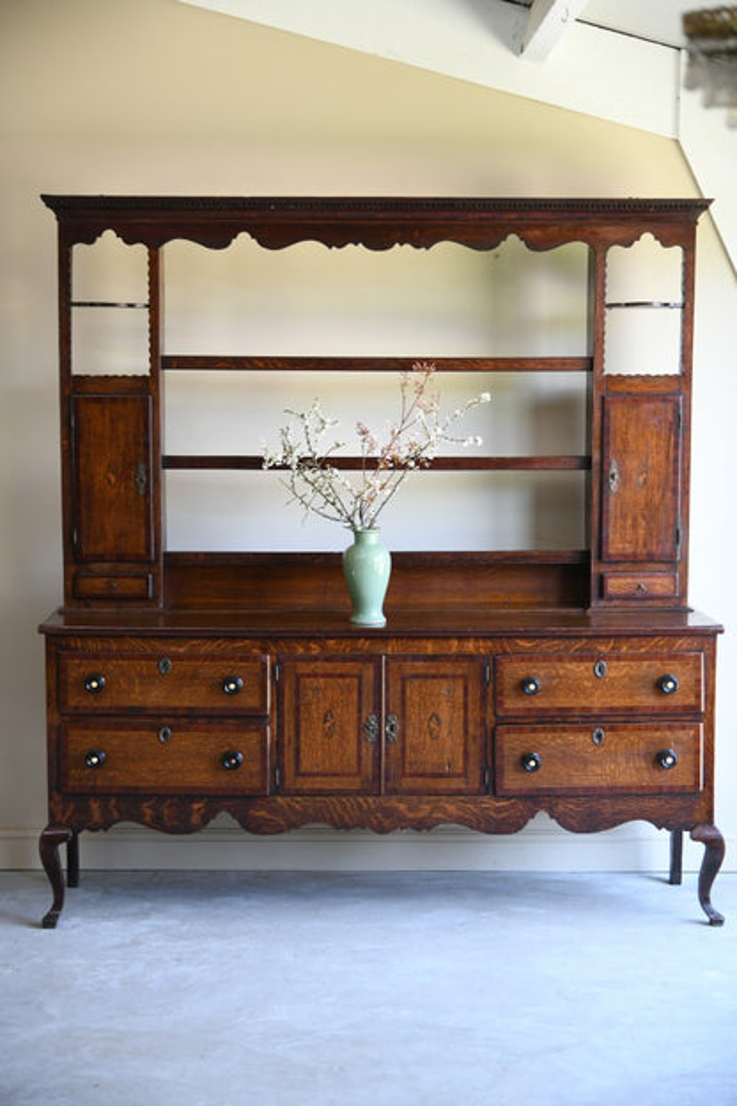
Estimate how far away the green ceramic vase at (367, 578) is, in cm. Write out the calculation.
Opposite edges: (367, 529), (367, 627)
Real size ≈ 30.5 cm
Apparent size = 627 - 529 = 98 px
Focal length ≈ 1290 px
Depth = focal length × real size / apparent size = 1290 × 30.5 / 98 = 401.5 cm
